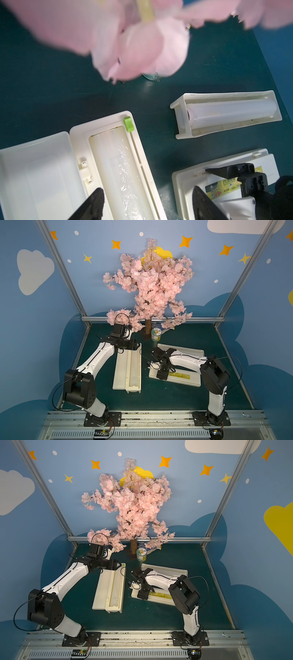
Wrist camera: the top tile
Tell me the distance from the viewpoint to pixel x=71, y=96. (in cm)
24 centimetres or so.
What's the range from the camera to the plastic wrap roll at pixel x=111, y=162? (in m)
0.18 metres.
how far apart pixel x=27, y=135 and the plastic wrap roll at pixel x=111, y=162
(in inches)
Roughly 6 inches in a straight line.
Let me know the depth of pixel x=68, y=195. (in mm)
150 millimetres from the camera.
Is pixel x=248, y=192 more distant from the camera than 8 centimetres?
Yep.
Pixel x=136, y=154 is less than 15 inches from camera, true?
Yep.
